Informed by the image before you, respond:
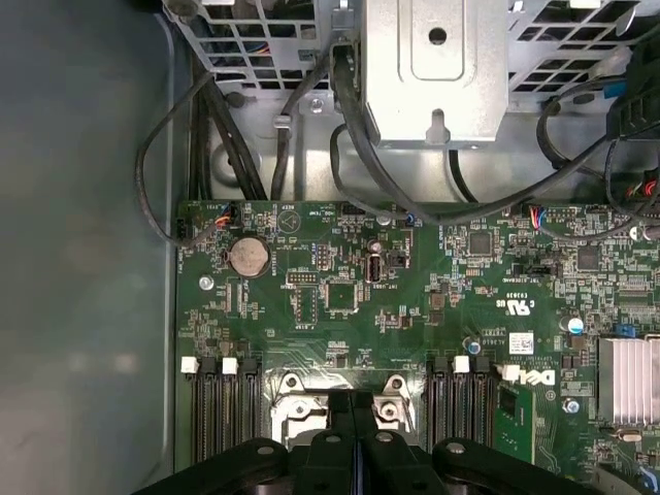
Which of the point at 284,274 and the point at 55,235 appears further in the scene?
the point at 284,274

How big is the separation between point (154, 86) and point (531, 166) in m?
0.205

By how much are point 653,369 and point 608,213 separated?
82 mm

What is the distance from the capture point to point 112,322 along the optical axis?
16.0 centimetres

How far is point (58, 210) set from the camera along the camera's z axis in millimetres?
126

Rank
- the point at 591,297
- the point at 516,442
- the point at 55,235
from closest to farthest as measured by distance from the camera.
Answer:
the point at 55,235, the point at 516,442, the point at 591,297

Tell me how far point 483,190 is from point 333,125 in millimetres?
93

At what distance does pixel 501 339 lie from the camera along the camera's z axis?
8.52 inches

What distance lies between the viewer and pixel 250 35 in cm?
17.2

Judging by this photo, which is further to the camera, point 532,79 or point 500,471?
point 532,79

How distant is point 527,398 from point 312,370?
10.4cm

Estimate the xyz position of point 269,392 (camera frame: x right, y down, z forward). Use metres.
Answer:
(-0.031, 0.074, 0.216)

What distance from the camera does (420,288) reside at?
0.217 meters

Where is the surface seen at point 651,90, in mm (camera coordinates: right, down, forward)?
(122, -61, 153)

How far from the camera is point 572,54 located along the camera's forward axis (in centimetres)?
18.2

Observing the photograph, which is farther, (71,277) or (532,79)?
(532,79)

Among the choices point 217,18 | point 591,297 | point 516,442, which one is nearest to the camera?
point 217,18

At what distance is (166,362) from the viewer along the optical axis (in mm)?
211

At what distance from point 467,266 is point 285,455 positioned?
14.8cm

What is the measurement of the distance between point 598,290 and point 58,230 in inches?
9.73

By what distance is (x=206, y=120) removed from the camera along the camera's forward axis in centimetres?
23.3

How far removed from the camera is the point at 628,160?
0.224 meters

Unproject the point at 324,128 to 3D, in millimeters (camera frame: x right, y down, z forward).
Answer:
(-2, -71, 234)
